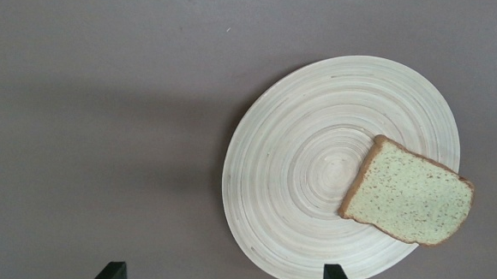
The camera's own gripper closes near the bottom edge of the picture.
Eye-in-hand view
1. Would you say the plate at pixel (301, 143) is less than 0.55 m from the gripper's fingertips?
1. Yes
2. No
1
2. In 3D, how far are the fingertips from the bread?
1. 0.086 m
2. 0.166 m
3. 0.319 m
3
